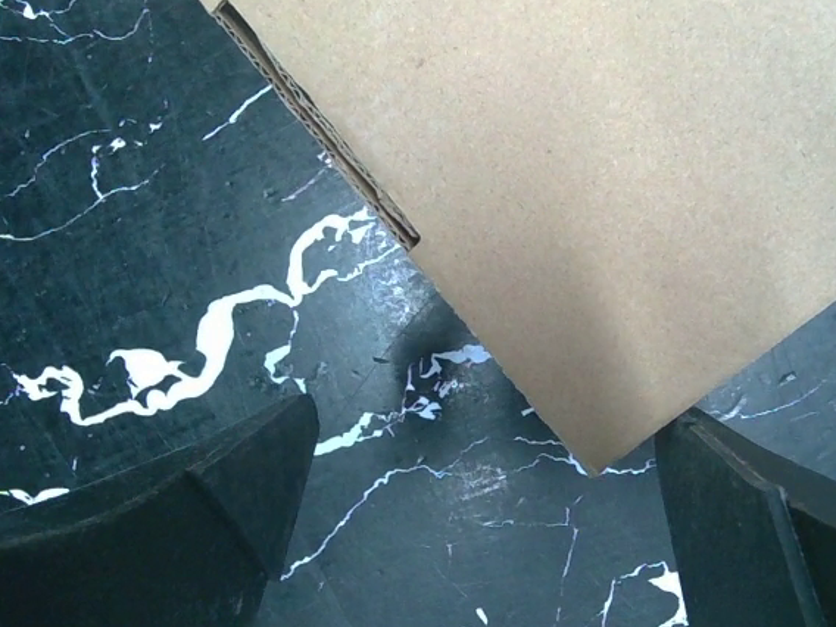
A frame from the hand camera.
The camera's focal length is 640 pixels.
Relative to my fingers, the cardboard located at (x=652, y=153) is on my right.
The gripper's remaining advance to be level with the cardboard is 1.0 inches.
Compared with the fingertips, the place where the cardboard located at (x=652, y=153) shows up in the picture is higher.
